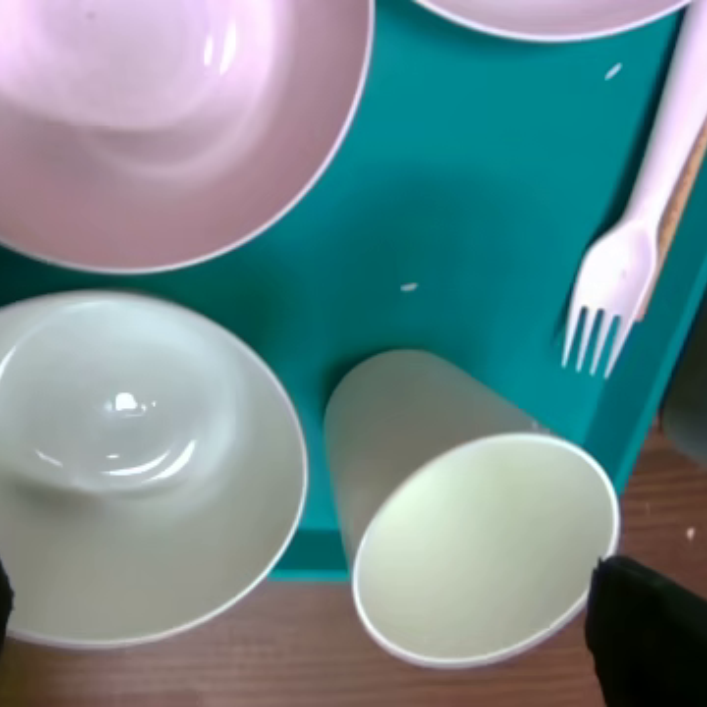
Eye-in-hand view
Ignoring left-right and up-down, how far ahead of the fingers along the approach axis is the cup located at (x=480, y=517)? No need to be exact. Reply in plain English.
4 in or so.
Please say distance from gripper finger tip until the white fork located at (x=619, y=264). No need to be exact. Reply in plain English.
The white fork located at (x=619, y=264) is 8 in away.
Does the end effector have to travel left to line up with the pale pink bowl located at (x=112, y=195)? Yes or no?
Yes.
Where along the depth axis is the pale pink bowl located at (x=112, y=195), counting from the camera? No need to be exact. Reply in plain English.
Maybe 7 in.
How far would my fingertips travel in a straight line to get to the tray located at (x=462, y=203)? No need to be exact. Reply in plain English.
Estimated at 6 in.
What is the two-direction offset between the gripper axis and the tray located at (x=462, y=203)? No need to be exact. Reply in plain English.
In the gripper frame, pointing the fingers straight at the tray located at (x=462, y=203) calls for a shift of 2 in right and 1 in up.
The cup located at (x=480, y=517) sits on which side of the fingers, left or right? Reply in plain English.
The cup located at (x=480, y=517)? right.
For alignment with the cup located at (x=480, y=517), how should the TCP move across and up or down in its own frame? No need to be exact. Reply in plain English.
Aligning the claw with the cup located at (x=480, y=517) in the gripper frame takes 2 in right and 3 in down.
